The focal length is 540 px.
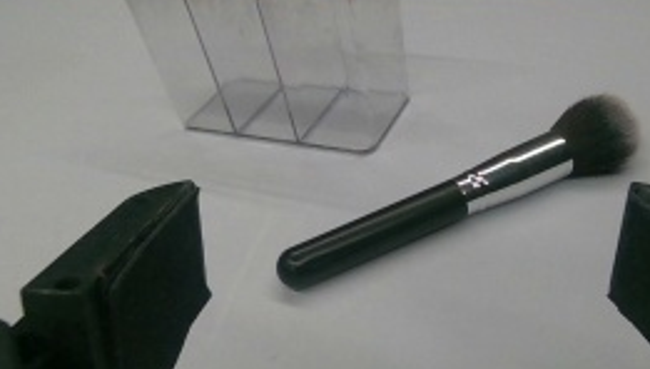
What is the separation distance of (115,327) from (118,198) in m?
0.235

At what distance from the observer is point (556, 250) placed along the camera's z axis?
8.09 inches

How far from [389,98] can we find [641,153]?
12.2 cm

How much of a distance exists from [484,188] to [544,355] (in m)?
0.070

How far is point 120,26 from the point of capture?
0.489 m

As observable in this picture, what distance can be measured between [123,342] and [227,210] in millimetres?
193

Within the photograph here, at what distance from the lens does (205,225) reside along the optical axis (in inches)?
10.25

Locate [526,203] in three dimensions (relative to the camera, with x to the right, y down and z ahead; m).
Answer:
(0.087, 0.008, 0.227)

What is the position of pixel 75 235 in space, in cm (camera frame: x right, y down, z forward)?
(-12.1, 2.5, 27.3)

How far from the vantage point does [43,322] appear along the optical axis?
0.067 meters

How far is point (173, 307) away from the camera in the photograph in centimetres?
8.8

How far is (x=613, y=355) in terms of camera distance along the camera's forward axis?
6.67 inches

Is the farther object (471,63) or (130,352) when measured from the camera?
(471,63)

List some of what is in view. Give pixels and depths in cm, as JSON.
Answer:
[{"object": "brush", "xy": [461, 200], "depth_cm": 21.5}]

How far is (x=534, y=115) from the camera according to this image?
27.2 centimetres

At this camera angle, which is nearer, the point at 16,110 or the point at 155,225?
the point at 155,225

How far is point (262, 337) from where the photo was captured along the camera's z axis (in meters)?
0.204

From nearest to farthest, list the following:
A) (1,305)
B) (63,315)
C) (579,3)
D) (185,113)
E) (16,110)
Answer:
1. (63,315)
2. (1,305)
3. (185,113)
4. (579,3)
5. (16,110)
